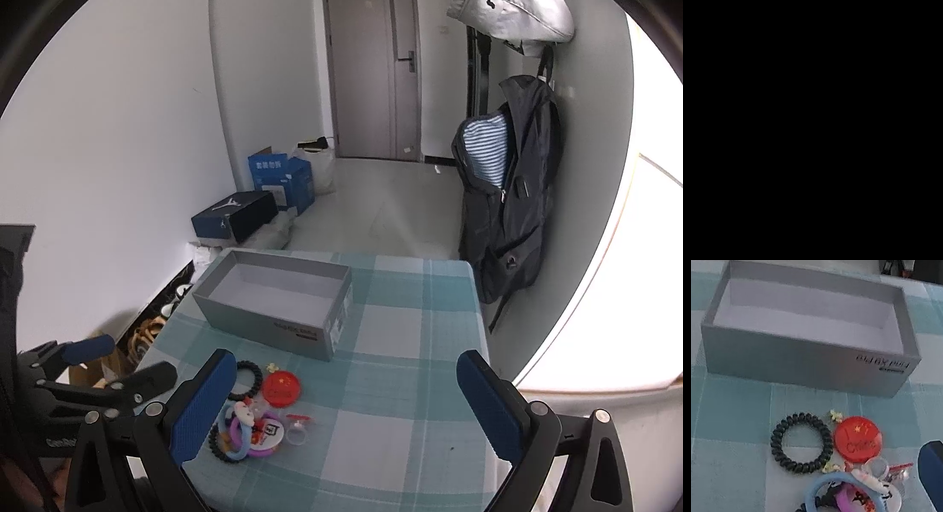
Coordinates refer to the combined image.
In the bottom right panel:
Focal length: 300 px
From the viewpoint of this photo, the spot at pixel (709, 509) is 19.5 cm away.
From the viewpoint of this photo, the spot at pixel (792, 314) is 31.6 cm away.
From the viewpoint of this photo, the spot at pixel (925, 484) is 10.4 cm away.
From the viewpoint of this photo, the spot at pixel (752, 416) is 24.4 cm away.
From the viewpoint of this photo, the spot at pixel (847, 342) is 30.9 cm away.
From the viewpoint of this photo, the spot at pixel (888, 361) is 23.8 cm away.
